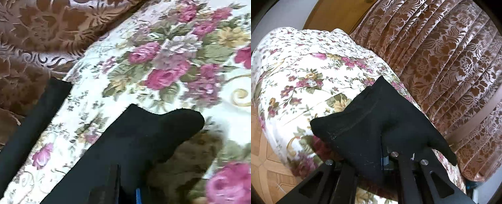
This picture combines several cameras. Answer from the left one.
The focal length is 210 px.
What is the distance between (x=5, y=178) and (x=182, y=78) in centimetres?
40.6

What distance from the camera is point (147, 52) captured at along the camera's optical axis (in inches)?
12.49

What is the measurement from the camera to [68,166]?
27.1 centimetres

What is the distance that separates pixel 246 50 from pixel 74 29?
428 mm

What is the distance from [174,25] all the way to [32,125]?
352mm

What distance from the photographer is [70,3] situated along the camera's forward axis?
1.408ft

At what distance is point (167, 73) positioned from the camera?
250 mm

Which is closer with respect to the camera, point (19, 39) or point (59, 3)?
point (59, 3)

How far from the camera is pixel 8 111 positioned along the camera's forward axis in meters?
0.481

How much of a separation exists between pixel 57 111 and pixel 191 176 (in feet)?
1.124

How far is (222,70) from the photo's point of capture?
0.183 metres

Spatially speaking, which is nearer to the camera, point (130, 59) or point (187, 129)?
point (187, 129)

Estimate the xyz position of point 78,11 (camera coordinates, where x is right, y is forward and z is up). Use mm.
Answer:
(-111, 446, 216)

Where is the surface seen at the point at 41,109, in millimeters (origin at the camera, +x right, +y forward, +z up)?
(-187, 432, -14)

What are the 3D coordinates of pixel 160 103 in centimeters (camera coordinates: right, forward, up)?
(3.9, 22.6, -0.1)

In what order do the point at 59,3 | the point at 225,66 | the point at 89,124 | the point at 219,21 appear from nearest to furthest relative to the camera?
the point at 225,66 → the point at 219,21 → the point at 89,124 → the point at 59,3

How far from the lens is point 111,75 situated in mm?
343

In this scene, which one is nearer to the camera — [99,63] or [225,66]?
[225,66]

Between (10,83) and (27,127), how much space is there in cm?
15.1

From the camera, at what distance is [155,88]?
24.7 centimetres

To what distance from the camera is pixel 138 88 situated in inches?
10.76

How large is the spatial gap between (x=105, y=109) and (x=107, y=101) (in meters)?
0.013

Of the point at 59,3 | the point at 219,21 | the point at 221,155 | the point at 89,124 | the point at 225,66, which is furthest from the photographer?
the point at 59,3
